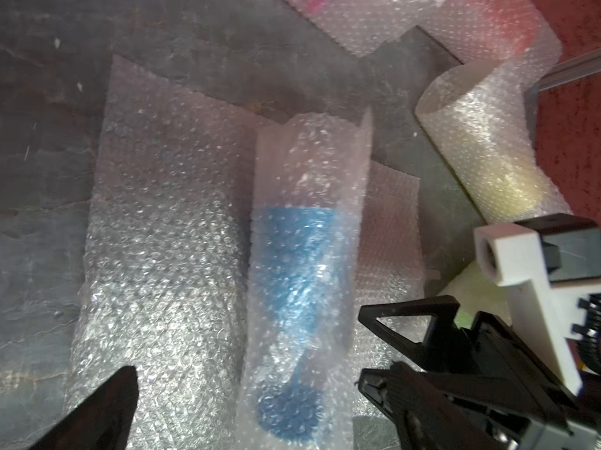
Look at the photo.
Check the distance from my fingertips to the bubble wrap near (360, 23). In inches, please. Round it. Number only.
13
